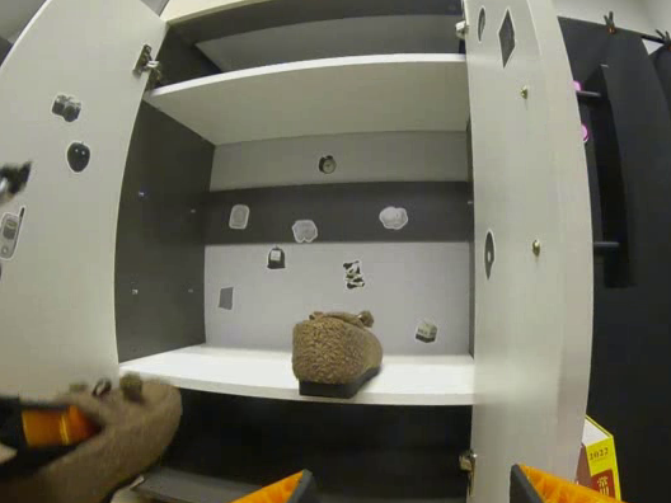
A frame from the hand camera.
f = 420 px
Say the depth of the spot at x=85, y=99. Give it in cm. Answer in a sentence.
The distance from the camera to the spot at x=85, y=99 is 41.6 centimetres.
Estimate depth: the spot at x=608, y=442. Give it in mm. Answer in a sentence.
The distance between the lens and the spot at x=608, y=442 is 350 millimetres.
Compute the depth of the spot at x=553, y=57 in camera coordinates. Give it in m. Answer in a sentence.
Seen from the camera, the spot at x=553, y=57 lies at a depth of 0.159 metres.
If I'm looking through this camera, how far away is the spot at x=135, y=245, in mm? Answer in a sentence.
Seen from the camera, the spot at x=135, y=245 lies at a depth of 573 millimetres.
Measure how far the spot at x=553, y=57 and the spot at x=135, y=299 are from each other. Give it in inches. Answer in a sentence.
distance from the spot at x=553, y=57 to the spot at x=135, y=299 is roughly 24.2 inches
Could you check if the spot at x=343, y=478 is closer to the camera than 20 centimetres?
no
